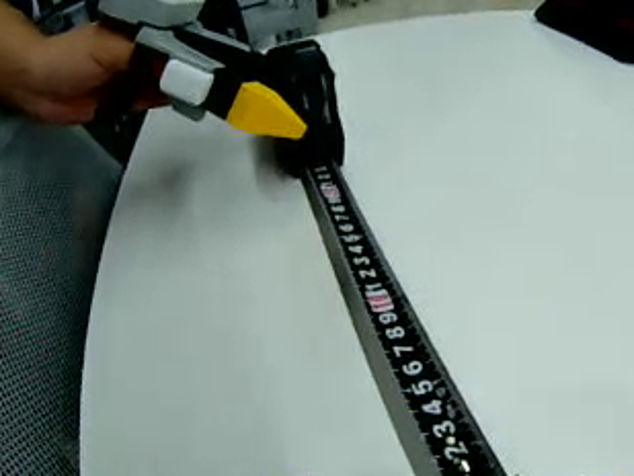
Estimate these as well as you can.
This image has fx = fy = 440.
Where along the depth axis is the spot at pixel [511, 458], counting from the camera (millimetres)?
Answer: Depth: 139 millimetres.
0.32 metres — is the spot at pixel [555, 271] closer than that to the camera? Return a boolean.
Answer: true
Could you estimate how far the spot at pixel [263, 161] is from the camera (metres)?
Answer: It's about 0.342 metres away.
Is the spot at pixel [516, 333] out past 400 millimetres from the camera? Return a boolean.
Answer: false
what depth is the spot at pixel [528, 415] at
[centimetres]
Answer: 15.0 centimetres, roughly.
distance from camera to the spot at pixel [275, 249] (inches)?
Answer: 10.2 inches, roughly.
